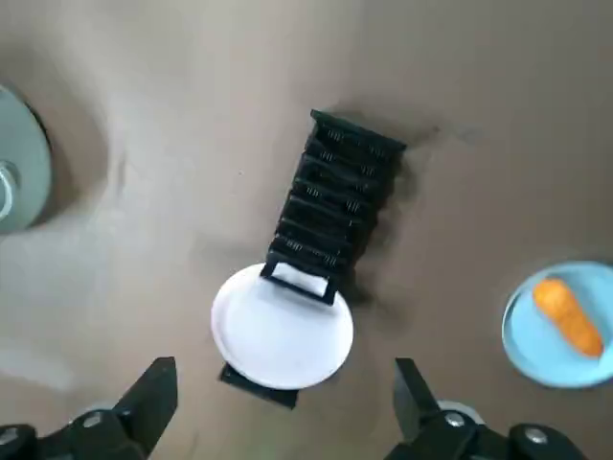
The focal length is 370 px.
Operator: Estimate the distance from the camera to the blue plate located at (532,341). Roughly is fine.
Robot: Around 54 centimeters
Operator: Estimate the distance from the camera to point (124,130). Roughly is fine.
Robot: Around 55 centimeters
Operator: Estimate the distance from the camera to the corn located at (566,316). Roughly is fine.
Robot: Around 50 centimeters
Operator: Estimate the distance from the camera to point (572,199). Roughly is fine.
Robot: Around 49 centimeters
